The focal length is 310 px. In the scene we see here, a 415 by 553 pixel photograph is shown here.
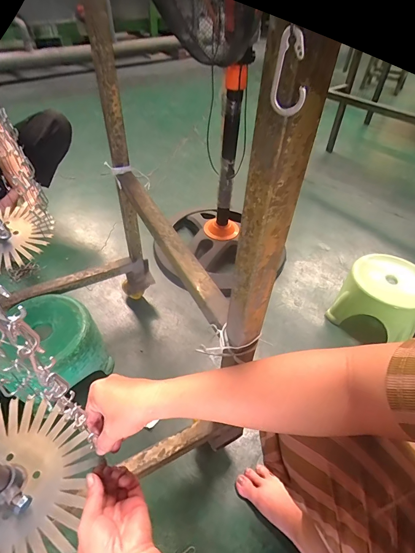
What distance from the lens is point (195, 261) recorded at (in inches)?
18.21

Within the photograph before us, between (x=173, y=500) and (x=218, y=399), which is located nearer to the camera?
(x=218, y=399)

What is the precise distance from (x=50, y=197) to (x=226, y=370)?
1.18 m

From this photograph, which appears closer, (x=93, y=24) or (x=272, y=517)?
(x=93, y=24)

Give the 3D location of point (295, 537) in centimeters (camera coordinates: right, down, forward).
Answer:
(15.2, 45.3, 53.9)

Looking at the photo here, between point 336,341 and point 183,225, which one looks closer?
point 336,341

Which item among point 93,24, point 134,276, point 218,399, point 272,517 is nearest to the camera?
point 218,399

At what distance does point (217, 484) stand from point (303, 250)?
80.6cm

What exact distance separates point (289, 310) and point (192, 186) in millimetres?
891

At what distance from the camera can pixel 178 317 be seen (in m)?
0.90

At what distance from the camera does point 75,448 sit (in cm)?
39.6

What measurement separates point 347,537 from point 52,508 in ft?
1.08

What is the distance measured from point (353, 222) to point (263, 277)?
1198mm

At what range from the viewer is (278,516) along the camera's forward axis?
565 mm

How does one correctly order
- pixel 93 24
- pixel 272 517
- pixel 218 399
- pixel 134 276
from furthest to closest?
pixel 134 276
pixel 272 517
pixel 93 24
pixel 218 399

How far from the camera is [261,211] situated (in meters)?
0.23

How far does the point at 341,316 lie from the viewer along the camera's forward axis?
2.951ft

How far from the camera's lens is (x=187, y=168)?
63.52 inches

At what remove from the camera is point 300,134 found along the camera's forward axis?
190 millimetres

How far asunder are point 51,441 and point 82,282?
453 mm

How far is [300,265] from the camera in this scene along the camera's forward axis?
1.10 m

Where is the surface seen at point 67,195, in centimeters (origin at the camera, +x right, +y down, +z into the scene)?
(-58.6, -33.8, 129.9)

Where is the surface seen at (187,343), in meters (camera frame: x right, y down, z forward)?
(-0.055, 0.181, 0.842)
